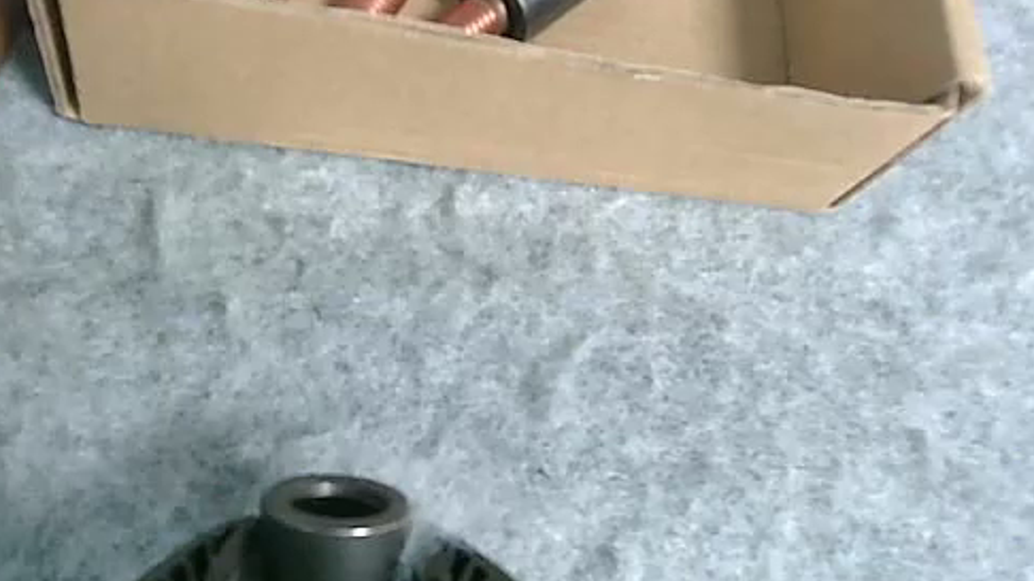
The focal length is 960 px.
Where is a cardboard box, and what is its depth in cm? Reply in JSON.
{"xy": [794, 37], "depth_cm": 20.8}
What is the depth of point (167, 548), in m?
0.146
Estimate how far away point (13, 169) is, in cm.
16.6
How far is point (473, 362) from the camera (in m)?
0.168
